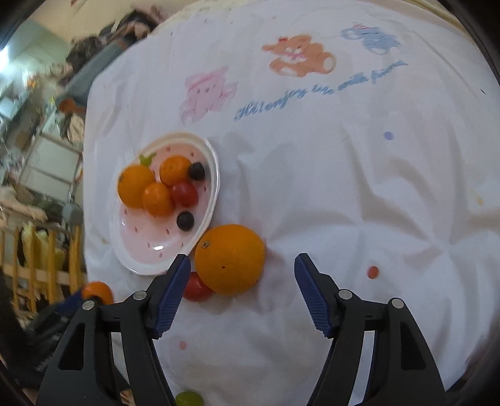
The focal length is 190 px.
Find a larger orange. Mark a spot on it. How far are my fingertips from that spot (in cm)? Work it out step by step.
Where the fingertips would meet: at (243, 260), depth ≈ 12.9 cm
Larger orange: at (229, 259), depth ≈ 14.3 cm
Ahead = object depth - fingertip depth = 14.3 - 12.9 = 1.4 cm
Right of the fingertips ≈ -1.1 cm
Down from the fingertips ≈ 0.3 cm
Total distance = √(ahead² + right² + down²) = √(1.4² + (-1.1)² + 0.3²) = 1.8 cm
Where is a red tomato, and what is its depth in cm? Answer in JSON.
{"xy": [196, 288], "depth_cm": 17.0}
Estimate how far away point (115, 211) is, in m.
0.256
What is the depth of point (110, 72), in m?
0.378
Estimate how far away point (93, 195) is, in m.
0.286
